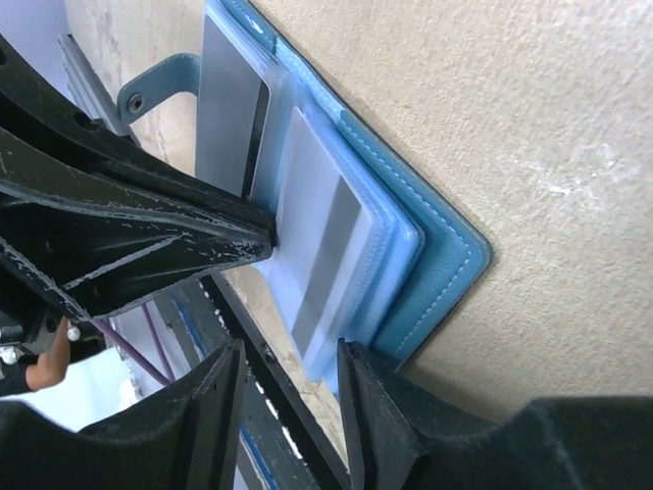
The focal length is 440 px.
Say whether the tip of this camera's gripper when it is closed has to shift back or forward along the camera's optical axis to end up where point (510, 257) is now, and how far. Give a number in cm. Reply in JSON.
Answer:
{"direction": "back", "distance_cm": 4.5}

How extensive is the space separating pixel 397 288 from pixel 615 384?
0.168ft

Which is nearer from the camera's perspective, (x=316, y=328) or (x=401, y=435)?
(x=401, y=435)

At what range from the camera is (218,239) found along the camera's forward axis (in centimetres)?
16.8

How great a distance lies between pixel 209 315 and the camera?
1.007ft

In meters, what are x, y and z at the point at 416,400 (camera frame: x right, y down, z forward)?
(0.017, 0.030, 0.085)

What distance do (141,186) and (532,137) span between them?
0.12 metres

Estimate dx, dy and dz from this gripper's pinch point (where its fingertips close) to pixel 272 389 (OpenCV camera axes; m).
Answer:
(-0.018, 0.043, 0.100)

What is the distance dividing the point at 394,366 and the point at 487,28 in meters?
0.10

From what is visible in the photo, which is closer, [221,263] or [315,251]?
[315,251]

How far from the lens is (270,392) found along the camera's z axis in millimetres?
247

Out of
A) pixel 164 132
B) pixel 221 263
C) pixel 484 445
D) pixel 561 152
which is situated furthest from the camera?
pixel 164 132

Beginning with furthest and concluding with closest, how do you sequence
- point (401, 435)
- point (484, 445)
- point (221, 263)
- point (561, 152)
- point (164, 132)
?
point (164, 132) > point (221, 263) > point (561, 152) > point (401, 435) > point (484, 445)

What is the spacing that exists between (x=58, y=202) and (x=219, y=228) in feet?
0.18

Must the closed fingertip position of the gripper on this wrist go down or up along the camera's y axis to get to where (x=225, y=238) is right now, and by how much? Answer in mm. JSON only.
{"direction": "up", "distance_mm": 40}

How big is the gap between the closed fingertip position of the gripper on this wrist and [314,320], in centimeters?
2.0

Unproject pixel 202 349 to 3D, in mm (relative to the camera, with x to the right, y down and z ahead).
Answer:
(-95, 80, 332)

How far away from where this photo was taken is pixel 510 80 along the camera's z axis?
3.57 inches

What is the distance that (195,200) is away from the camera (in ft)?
0.53

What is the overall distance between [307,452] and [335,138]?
0.17m

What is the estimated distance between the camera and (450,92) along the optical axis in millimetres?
103

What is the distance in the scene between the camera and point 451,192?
0.359 ft

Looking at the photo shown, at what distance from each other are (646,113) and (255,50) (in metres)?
0.12

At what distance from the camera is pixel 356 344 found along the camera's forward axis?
0.425 ft

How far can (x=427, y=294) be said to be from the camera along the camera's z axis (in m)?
0.12

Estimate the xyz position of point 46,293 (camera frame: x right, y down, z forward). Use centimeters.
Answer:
(-10.5, 1.8, 15.8)
